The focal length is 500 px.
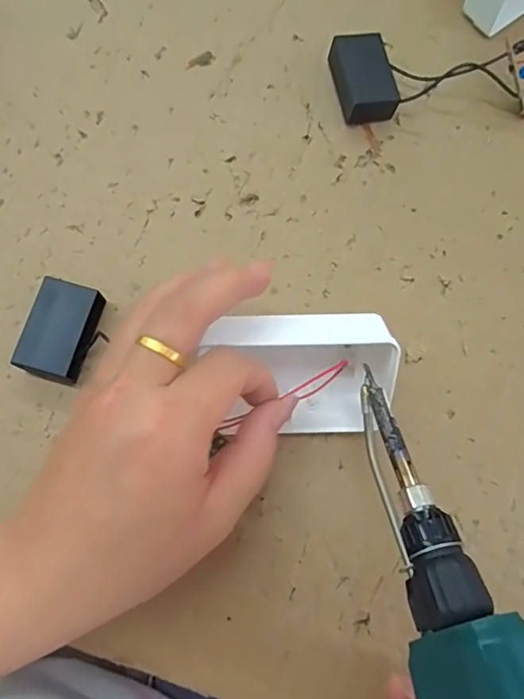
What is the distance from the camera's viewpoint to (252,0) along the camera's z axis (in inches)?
12.55

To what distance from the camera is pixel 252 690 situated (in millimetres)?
223

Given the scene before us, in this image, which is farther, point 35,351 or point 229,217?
point 229,217

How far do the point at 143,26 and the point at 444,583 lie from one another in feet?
1.127

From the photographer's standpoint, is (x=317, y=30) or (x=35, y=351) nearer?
(x=35, y=351)

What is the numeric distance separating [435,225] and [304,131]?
0.094 metres

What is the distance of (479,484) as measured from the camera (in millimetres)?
249

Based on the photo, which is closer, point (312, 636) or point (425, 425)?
point (312, 636)

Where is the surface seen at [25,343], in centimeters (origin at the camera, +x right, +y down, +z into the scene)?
(-11.5, -0.3, 24.4)

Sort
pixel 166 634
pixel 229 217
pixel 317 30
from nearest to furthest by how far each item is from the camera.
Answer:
1. pixel 166 634
2. pixel 229 217
3. pixel 317 30

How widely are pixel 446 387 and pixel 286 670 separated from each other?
15.5 centimetres

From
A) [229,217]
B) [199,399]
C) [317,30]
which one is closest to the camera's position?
[199,399]

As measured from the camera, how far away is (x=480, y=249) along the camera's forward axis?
0.916ft

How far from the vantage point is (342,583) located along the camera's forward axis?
237mm

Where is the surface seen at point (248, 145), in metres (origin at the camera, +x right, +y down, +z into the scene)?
(-0.008, -0.119, 0.293)

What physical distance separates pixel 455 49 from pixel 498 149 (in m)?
0.074

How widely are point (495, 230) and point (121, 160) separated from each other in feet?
0.712

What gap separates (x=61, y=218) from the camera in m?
0.282

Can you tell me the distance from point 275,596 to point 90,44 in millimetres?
333

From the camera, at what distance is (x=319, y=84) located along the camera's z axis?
304 millimetres

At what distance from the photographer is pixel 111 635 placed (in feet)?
0.745

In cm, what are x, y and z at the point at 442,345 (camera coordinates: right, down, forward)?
(9.6, -0.2, 26.6)

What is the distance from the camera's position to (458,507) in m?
0.245
